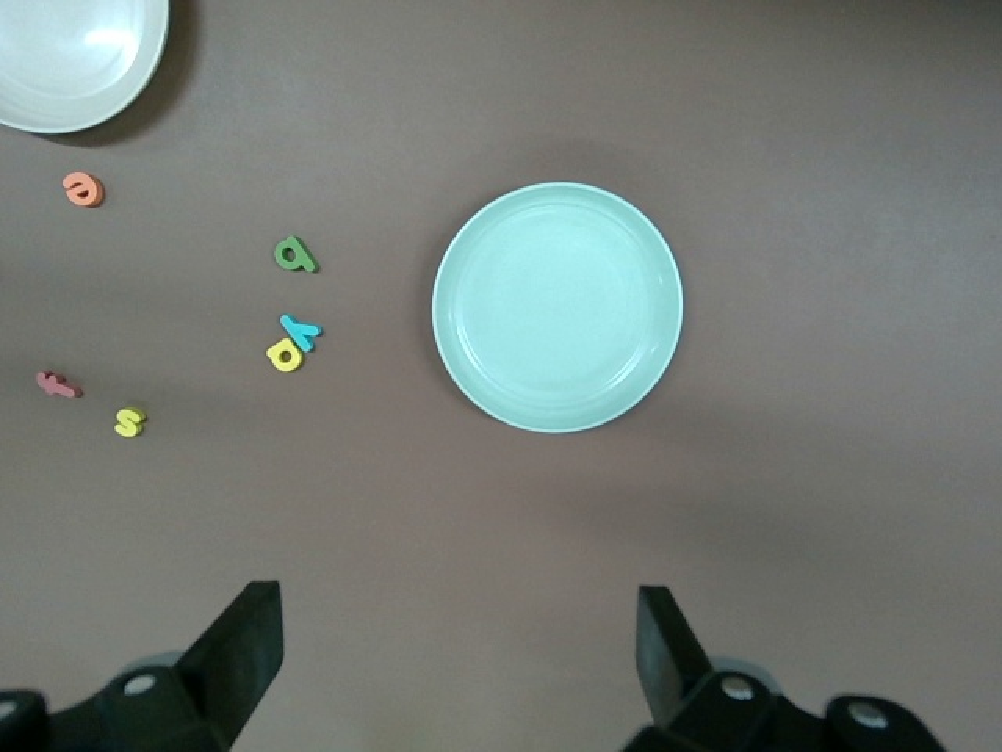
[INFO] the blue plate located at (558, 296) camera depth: 0.50 metres.
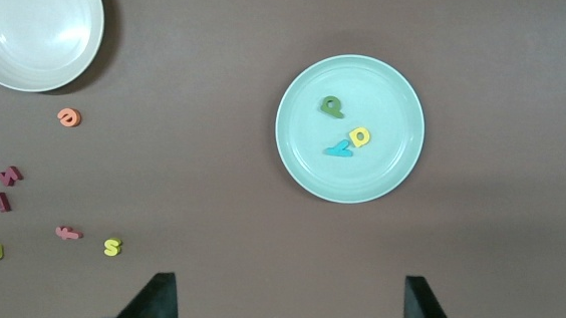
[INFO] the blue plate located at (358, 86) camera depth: 0.53 metres.
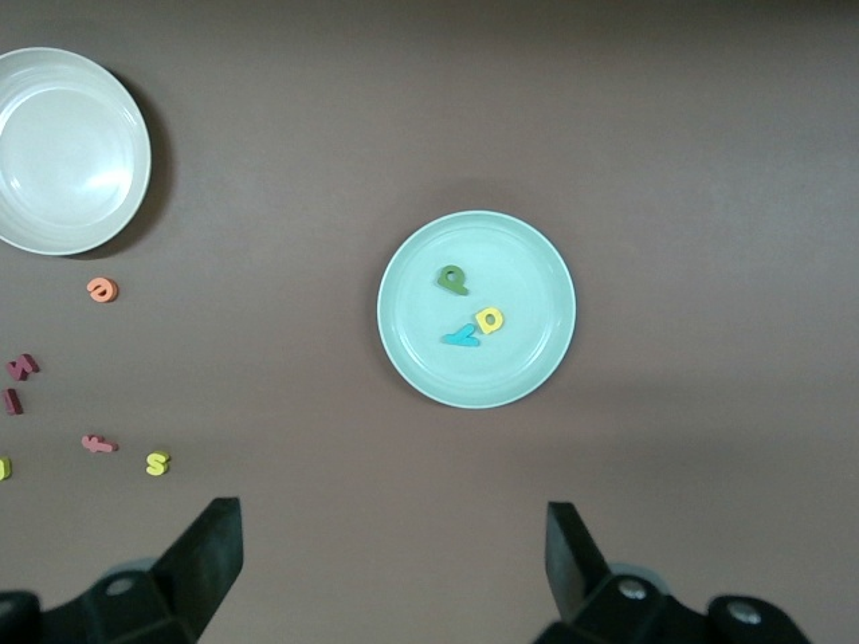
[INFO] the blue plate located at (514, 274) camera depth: 0.54 metres.
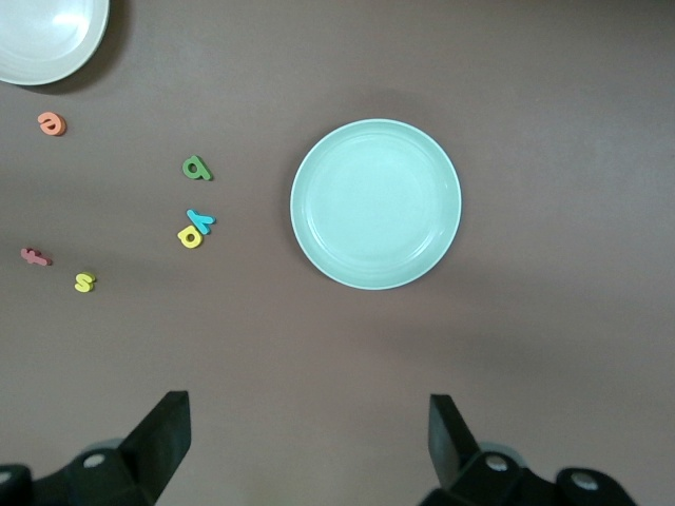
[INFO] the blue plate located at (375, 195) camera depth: 0.49 metres.
